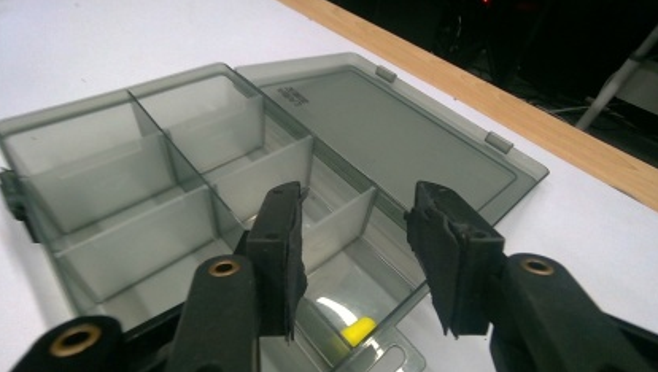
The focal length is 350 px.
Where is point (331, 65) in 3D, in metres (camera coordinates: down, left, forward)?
(-0.110, -0.002, 0.317)

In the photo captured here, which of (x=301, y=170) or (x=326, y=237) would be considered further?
(x=301, y=170)

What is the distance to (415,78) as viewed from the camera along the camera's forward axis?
33.4 centimetres

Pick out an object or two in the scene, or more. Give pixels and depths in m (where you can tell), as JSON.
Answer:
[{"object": "box", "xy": [112, 180], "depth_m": 0.178}, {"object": "small yellow plug", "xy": [358, 331]}]

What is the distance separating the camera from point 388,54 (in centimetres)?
40.8

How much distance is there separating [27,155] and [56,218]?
0.044 metres

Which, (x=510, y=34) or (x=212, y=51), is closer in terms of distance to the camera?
(x=212, y=51)

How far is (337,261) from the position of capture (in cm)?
18.7

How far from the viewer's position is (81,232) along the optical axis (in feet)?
0.595

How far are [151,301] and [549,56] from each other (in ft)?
6.248

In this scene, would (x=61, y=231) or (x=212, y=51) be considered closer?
(x=61, y=231)

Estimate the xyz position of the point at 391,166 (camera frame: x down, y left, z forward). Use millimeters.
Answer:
(-14, -43, 239)

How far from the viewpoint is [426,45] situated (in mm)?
1408

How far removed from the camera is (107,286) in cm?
15.4

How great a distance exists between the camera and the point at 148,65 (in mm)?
301

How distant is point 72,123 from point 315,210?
146 mm

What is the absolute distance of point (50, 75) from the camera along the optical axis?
27.5cm

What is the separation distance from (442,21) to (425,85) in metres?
1.267
